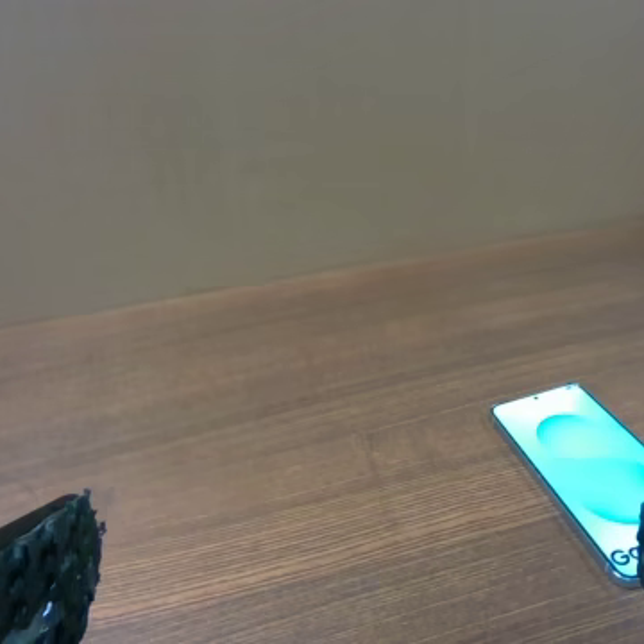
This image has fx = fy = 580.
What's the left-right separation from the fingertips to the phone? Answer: 12.7 cm right
